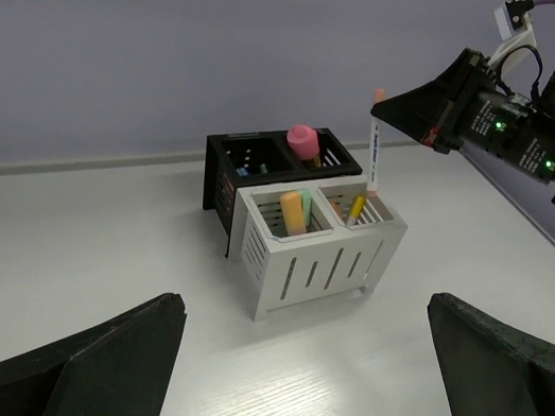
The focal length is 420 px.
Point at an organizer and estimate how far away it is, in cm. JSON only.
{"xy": [337, 257], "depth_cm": 49.7}
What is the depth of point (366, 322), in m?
0.565
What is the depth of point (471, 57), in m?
0.392
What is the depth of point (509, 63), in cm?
40.4
